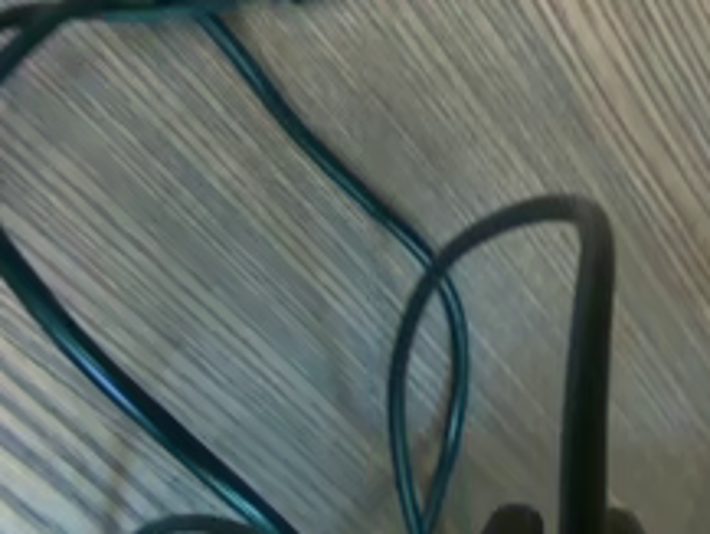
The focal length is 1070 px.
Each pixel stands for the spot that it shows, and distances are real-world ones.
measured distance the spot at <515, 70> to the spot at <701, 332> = 91 millimeters
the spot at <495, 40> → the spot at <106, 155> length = 78 millimeters
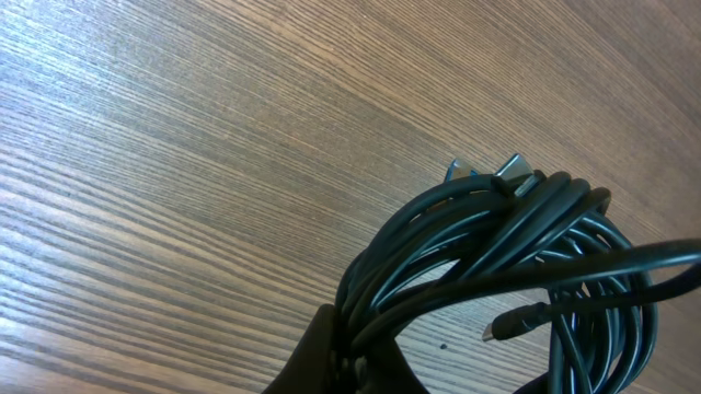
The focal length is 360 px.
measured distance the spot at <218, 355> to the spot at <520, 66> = 313 millimeters
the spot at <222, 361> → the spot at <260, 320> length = 36 millimeters
